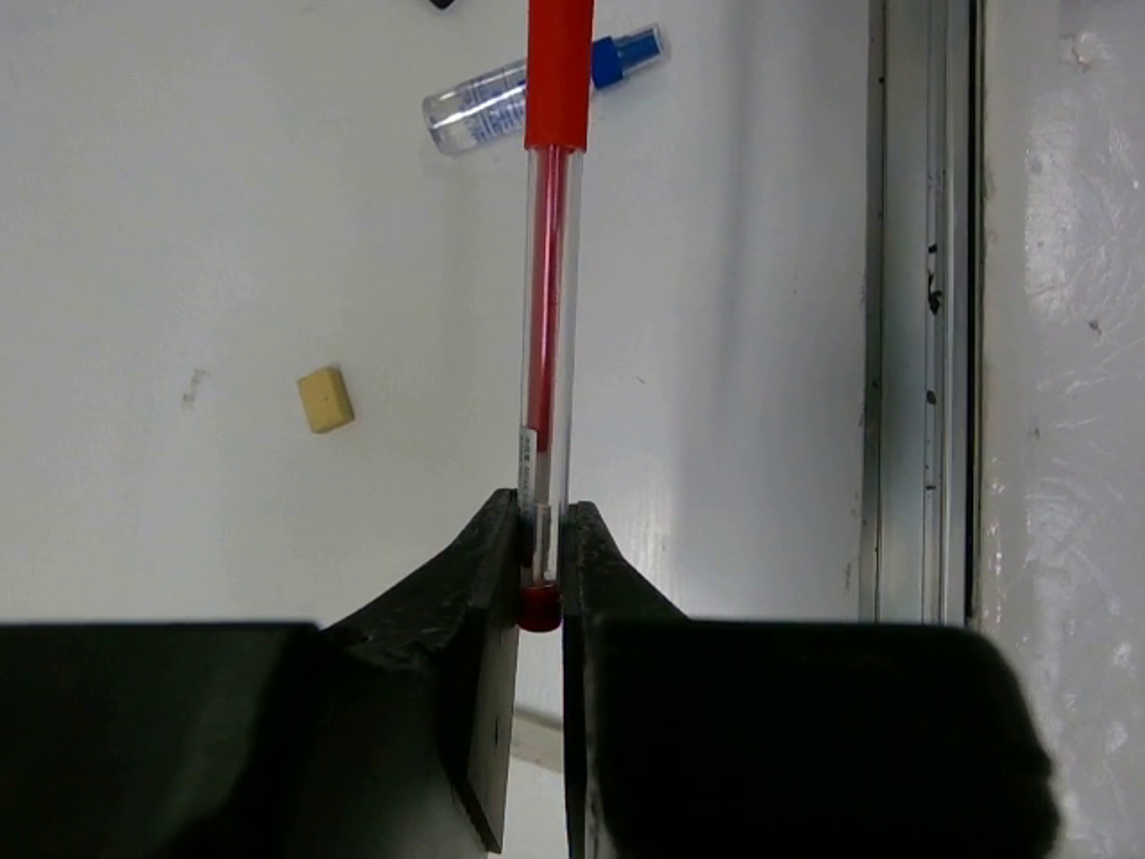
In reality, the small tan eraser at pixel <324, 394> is 1.0in wide.
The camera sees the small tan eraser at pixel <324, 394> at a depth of 15.5in.
